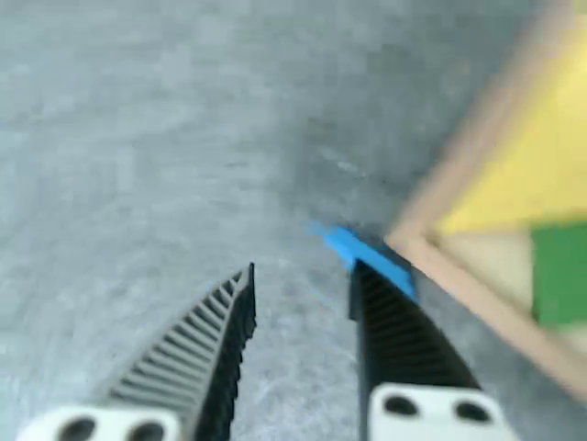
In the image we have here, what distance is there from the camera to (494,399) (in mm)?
158

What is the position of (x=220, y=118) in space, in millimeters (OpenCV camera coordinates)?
(-27, -38, 155)

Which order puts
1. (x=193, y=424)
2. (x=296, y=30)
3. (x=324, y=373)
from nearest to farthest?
(x=193, y=424) → (x=296, y=30) → (x=324, y=373)

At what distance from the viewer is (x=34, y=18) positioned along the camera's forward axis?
0.518ft

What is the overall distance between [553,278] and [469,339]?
0.119ft

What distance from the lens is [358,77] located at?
14.5 cm

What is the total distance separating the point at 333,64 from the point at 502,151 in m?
0.063

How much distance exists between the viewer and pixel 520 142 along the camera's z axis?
0.438 feet

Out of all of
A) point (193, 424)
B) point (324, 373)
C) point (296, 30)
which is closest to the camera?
point (193, 424)

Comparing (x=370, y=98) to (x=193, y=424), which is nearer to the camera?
(x=193, y=424)

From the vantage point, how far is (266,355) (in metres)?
0.172

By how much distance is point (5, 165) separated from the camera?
0.172 meters

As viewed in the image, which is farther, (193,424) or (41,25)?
(41,25)

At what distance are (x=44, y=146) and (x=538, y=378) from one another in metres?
0.212

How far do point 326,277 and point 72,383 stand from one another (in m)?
0.129

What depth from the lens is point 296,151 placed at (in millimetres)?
153

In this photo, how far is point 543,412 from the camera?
0.156 m

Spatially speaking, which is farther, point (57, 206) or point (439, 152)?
point (57, 206)

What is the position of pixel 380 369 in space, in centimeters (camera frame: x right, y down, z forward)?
(1.8, 3.0, 8.4)

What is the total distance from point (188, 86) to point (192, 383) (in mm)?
111

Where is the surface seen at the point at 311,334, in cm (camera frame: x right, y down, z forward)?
(0.7, 4.5, 16.6)

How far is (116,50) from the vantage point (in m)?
0.156

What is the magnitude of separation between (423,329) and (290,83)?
0.315 feet
